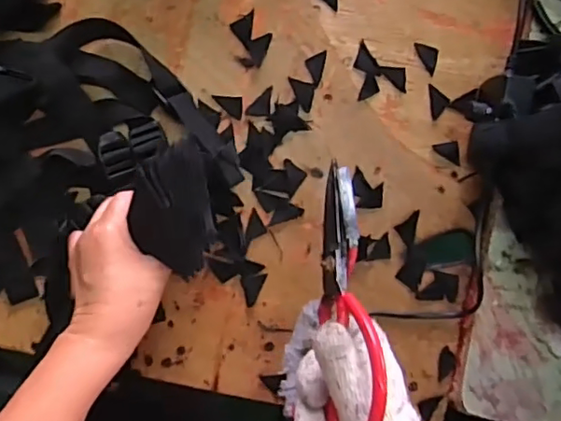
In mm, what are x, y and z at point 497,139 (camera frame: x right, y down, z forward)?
(178, -59, 490)

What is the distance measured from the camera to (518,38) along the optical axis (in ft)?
1.679

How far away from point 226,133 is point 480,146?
221 mm

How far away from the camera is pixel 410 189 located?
0.528 metres

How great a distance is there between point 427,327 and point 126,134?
1.033ft

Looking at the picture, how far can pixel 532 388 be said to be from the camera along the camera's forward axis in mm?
536

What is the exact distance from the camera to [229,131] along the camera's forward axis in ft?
1.665

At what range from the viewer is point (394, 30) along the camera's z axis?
0.517 m

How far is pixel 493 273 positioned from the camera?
0.528m

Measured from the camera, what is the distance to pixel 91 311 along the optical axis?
15.68 inches

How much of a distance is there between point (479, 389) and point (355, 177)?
21.4 centimetres

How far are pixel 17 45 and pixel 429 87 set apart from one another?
0.357 m

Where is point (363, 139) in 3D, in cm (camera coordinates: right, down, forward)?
(7.3, -6.4, 52.3)

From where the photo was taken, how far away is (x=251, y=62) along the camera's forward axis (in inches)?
20.04

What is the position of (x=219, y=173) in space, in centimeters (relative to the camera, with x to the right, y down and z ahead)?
(-5.1, -3.1, 47.9)

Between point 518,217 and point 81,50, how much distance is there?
15.57 inches

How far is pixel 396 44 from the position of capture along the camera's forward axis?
519mm

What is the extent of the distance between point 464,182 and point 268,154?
0.587ft
